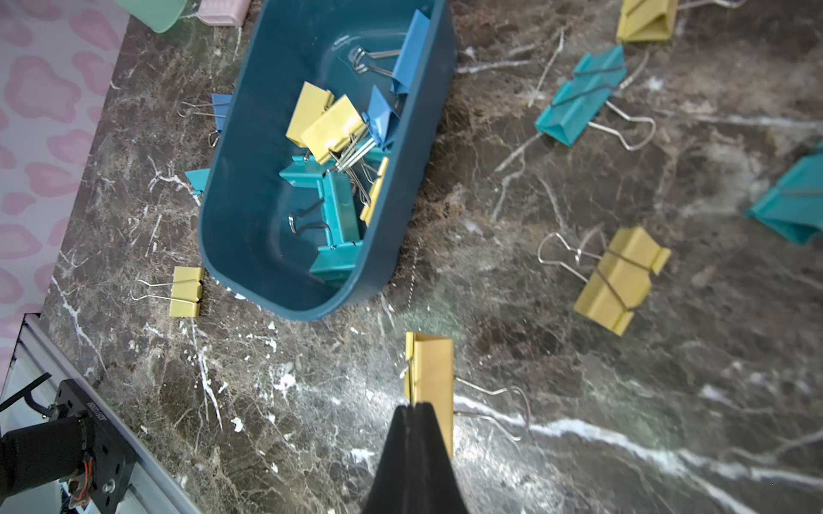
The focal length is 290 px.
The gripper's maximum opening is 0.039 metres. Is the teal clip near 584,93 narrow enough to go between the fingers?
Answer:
yes
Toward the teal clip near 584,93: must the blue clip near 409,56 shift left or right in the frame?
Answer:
right
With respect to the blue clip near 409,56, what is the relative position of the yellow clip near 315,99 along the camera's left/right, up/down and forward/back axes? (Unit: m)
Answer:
left by 0.086 metres; down by 0.007 metres; forward by 0.045 metres
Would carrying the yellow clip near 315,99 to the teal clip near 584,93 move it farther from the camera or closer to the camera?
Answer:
closer
